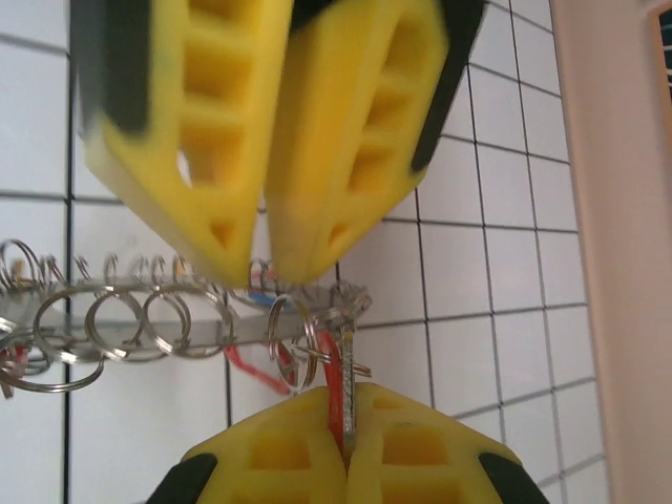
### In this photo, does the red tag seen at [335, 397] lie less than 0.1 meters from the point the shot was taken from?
yes

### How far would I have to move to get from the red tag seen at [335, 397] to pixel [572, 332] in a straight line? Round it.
The Euclidean distance from the red tag seen at [335, 397] to pixel [572, 332] measures 0.56 meters.

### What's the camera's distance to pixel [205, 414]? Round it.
In this image, the depth of pixel [205, 414] is roughly 0.29 meters.

